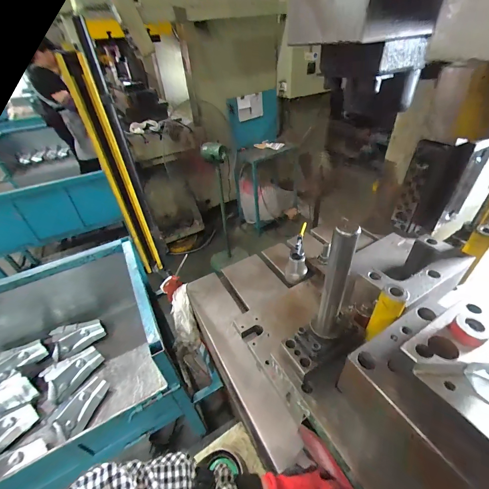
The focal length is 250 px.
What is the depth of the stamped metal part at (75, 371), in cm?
104.7
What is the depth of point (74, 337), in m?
1.12
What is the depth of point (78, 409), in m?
0.92
